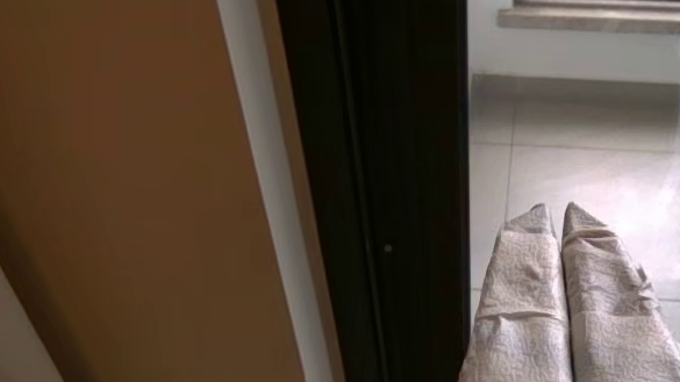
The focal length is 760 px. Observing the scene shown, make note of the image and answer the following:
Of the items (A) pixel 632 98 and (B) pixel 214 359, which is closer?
(B) pixel 214 359

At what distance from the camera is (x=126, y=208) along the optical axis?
0.53 metres

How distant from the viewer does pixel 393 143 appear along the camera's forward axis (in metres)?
0.62

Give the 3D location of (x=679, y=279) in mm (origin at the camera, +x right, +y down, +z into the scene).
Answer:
(692, 178, 1458)

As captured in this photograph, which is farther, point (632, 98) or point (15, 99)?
point (632, 98)

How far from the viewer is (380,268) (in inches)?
27.32

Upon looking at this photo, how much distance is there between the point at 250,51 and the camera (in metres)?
0.49

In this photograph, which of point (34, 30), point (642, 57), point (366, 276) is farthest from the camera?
point (642, 57)

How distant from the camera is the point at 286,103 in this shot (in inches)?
21.65

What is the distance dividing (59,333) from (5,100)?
19.7 centimetres

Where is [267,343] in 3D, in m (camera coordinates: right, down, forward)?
(-0.052, 0.116, 0.584)

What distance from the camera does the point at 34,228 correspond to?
557 mm

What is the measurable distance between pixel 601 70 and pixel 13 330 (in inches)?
65.84

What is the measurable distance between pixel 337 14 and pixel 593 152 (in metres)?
1.40

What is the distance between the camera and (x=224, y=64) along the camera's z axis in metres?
0.46

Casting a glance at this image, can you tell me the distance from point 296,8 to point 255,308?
0.21 metres

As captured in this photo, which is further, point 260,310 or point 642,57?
point 642,57

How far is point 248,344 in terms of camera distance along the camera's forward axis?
0.59m

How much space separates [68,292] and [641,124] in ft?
5.21

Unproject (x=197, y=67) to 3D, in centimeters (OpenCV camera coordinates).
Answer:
(-7.6, -6.6, 46.0)

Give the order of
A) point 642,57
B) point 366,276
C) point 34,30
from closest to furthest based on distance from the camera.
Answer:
1. point 34,30
2. point 366,276
3. point 642,57

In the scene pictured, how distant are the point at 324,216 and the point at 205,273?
106 mm

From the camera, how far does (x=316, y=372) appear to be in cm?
63.8
